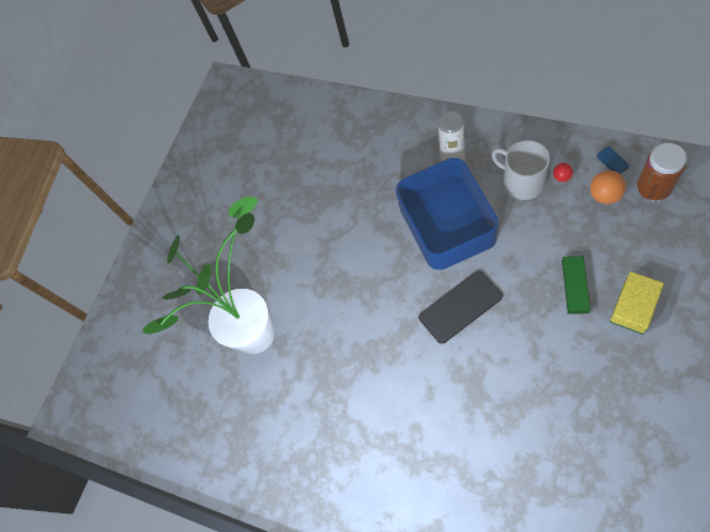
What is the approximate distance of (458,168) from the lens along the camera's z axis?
1.377 meters

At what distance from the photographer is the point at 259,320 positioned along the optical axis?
4.065 ft

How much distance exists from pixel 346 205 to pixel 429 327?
33.8cm

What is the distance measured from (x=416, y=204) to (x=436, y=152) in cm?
13.7

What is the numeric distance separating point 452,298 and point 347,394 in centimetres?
28.1

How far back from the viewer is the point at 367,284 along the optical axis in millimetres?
1349

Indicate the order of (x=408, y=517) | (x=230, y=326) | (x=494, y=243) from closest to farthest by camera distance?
1. (x=408, y=517)
2. (x=230, y=326)
3. (x=494, y=243)

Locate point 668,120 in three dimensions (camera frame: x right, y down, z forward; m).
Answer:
(1.007, -0.468, 2.114)

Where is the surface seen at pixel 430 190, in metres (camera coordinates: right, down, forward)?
(0.162, -0.162, 1.409)

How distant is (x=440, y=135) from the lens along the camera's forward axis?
4.392 feet

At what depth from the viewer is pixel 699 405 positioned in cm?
115.0

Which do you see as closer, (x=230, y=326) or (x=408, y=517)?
(x=408, y=517)

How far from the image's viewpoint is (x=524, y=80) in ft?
7.441

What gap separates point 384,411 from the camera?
4.061ft

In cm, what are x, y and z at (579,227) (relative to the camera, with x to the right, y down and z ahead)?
(45.3, -7.7, 132.1)

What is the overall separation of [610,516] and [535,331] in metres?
0.345

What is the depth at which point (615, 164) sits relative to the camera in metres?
1.346

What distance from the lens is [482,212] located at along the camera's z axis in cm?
136.7

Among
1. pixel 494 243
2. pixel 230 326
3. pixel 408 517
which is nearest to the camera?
pixel 408 517

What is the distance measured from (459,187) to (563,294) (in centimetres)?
31.6

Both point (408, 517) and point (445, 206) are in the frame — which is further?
point (445, 206)

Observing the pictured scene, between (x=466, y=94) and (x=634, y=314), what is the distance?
4.251 feet
